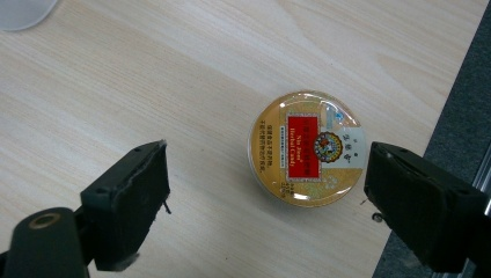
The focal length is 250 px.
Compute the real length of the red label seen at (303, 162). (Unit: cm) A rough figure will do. Around 3 centimeters long.
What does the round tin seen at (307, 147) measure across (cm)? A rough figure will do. It measures about 7 centimeters.
